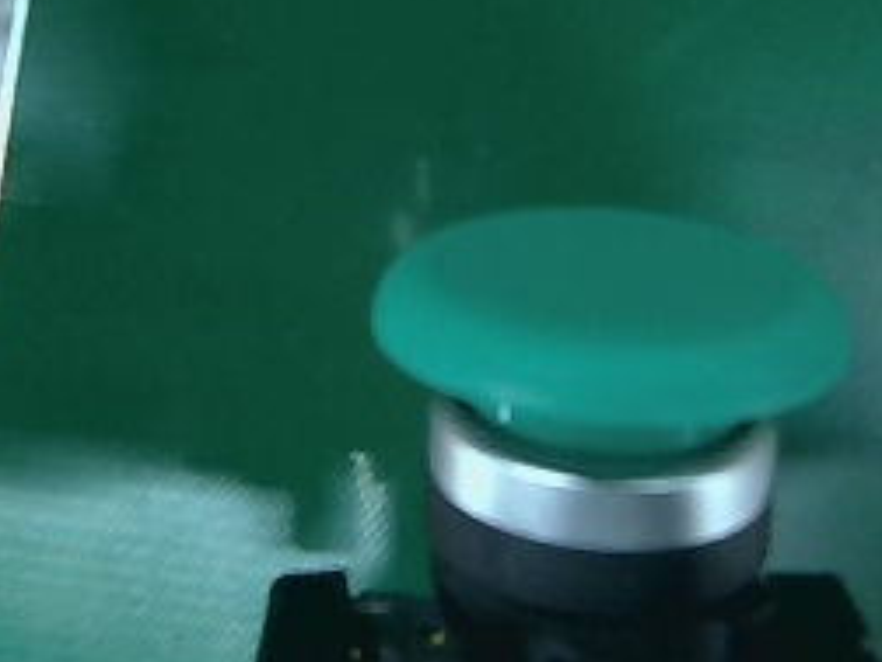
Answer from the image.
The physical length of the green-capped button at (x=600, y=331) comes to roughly 4.6 cm.
